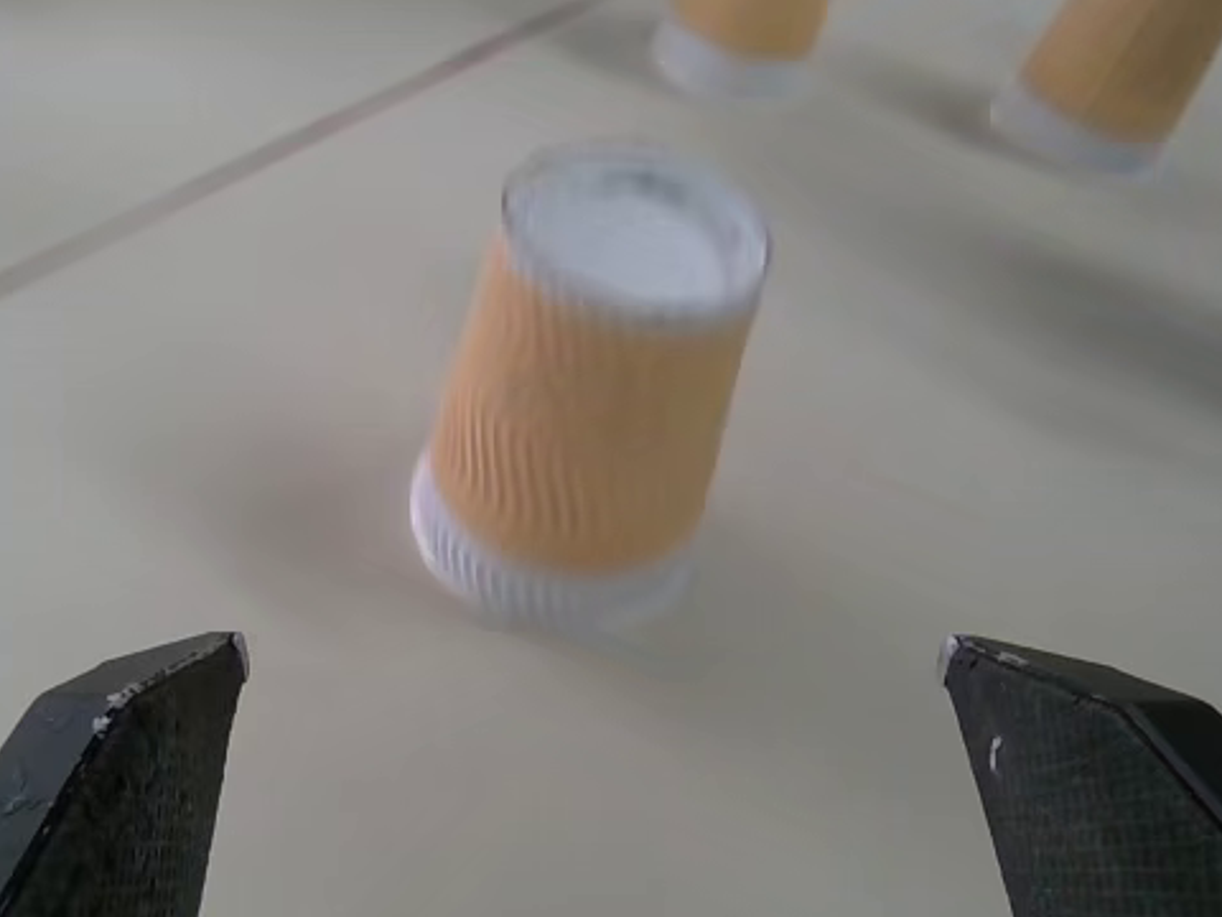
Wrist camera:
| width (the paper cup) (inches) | 2.3 |
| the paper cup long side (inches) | 4.1 |
